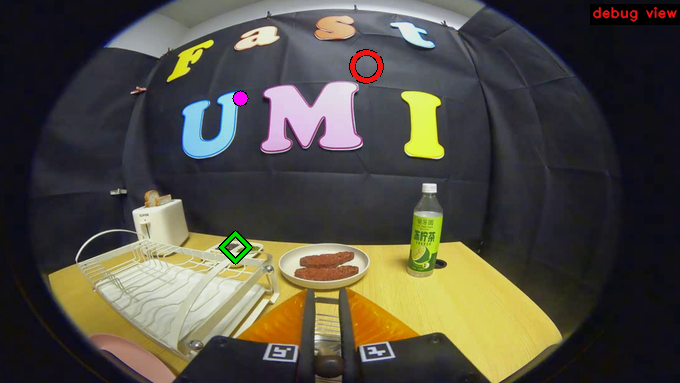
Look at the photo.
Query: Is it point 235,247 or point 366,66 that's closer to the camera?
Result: point 235,247
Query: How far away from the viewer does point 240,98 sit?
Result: The depth is 648 millimetres.
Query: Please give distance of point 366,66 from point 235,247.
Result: About 846 millimetres.
